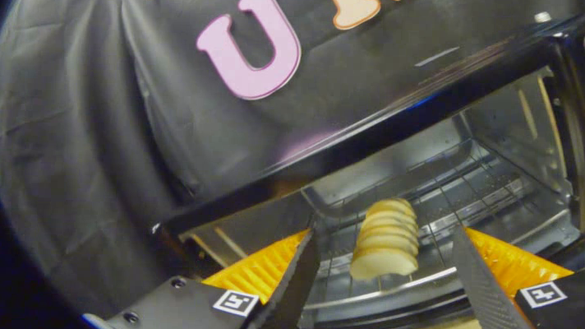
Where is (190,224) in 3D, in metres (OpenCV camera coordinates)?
(-0.066, 0.044, 0.156)

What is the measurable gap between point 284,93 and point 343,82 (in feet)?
0.503

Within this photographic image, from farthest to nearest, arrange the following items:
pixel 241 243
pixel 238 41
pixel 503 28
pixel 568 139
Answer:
pixel 238 41 → pixel 503 28 → pixel 241 243 → pixel 568 139

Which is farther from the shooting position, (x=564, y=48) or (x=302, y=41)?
(x=302, y=41)

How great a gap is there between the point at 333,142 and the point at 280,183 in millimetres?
33

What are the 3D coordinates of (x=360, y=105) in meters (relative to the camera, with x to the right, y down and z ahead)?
(0.154, -0.156, 0.594)

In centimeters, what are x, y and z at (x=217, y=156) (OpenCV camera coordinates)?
(-23.6, -2.0, 81.5)

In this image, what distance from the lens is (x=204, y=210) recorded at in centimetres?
14.7

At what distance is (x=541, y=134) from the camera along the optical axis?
0.115m

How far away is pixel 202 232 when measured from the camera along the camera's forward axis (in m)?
0.185

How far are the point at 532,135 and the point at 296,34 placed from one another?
0.579 metres

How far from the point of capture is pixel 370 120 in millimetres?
107

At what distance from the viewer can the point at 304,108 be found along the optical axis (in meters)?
0.648

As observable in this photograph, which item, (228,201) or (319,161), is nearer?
(319,161)

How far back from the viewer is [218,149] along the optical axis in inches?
31.54

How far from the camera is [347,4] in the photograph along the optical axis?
1.630 feet

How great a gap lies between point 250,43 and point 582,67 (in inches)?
27.34

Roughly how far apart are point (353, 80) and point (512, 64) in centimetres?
52.4

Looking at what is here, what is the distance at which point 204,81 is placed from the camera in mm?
728

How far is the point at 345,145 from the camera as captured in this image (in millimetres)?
111

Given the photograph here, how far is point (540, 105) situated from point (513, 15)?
547mm

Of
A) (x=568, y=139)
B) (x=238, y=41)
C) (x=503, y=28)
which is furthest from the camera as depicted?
(x=238, y=41)
